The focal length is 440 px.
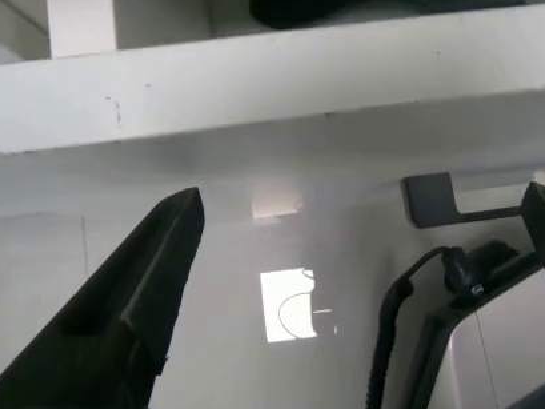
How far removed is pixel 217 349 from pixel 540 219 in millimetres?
564

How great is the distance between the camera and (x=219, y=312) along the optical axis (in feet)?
2.02

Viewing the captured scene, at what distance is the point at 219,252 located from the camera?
61.6 centimetres

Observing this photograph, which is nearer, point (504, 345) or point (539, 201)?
point (539, 201)

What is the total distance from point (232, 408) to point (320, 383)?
5.06 inches

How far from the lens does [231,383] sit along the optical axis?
1.998ft

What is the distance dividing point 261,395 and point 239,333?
0.293 feet

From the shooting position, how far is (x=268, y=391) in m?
0.59

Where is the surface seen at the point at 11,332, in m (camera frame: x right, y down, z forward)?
(-0.372, 0.185, 0.667)

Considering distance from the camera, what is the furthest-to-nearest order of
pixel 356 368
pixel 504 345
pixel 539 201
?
pixel 356 368 > pixel 504 345 > pixel 539 201

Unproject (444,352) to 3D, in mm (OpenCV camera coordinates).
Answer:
(154, 133, 368)

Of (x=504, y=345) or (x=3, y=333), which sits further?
(x=3, y=333)

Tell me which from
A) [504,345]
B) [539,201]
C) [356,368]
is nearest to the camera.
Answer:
[539,201]

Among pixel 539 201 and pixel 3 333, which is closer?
pixel 539 201

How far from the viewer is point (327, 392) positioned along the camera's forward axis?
57.4cm

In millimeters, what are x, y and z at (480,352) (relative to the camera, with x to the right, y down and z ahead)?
(185, 133, 361)

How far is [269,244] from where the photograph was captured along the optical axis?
0.60 m

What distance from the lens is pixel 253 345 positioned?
1.980 feet

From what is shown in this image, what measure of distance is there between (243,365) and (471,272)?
349mm

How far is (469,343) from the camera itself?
0.36 metres

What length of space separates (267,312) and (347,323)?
111 millimetres

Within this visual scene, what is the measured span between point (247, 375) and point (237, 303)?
0.10m

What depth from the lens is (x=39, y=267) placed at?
671 mm
